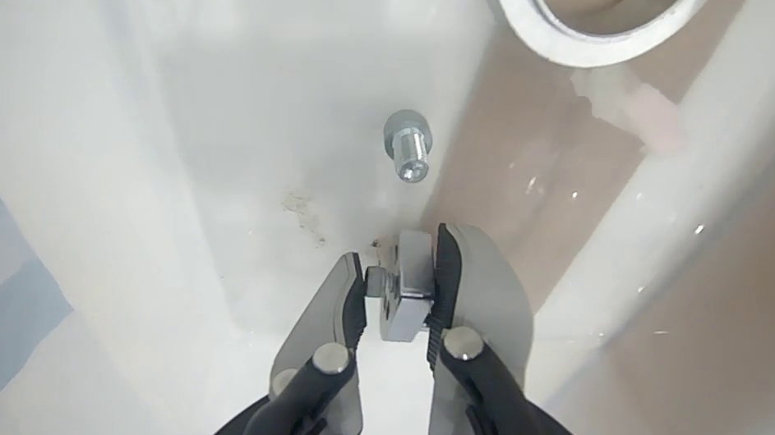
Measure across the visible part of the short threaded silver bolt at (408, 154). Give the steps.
Physical span ≈ 2.0 cm
Edges: (406, 109), (410, 183)
Apparent span = sqrt((410 - 406)^2 + (183 - 109)^2) = 74 px
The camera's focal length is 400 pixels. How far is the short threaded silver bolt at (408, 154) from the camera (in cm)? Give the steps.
Distance = focal length * physical span / apparent span = 400 * 2.0 / 74 = 10.8 cm
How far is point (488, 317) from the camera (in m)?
0.100
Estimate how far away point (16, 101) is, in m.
0.090
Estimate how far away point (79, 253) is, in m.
0.124
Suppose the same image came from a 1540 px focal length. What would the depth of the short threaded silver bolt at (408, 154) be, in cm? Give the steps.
Distance = focal length * physical span / apparent span = 1540 * 2.0 / 74 = 41.6 cm
